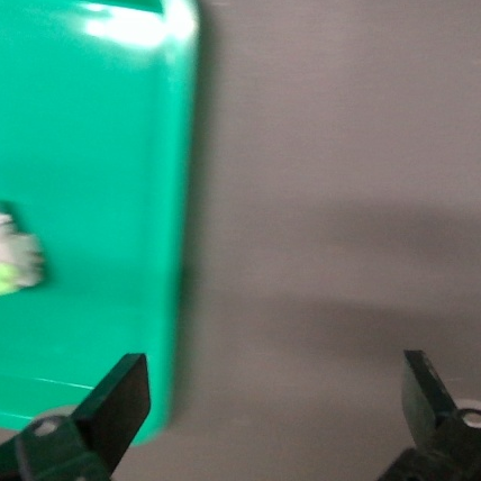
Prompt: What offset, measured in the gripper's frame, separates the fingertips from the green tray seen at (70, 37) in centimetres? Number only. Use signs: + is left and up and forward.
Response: [14.3, 16.8, 13.2]

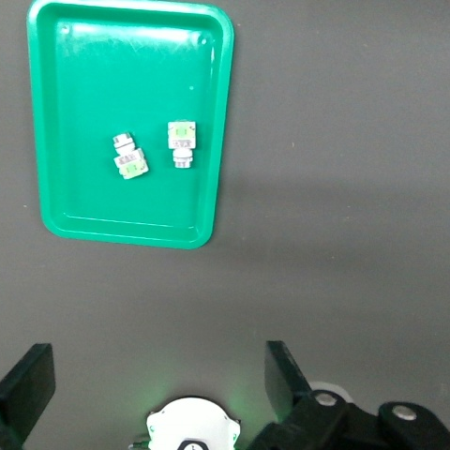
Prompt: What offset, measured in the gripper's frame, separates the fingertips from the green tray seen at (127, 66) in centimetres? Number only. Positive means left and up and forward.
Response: [6.7, 25.5, 35.5]

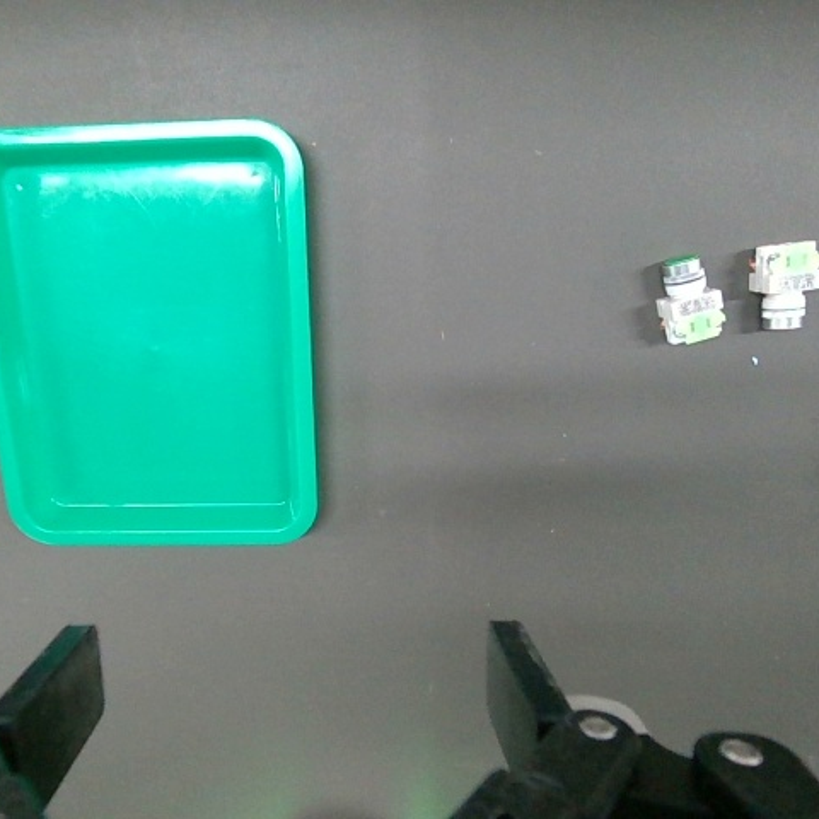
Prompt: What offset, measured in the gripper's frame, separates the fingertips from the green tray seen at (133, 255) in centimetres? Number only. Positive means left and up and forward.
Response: [15.2, 15.8, 37.3]

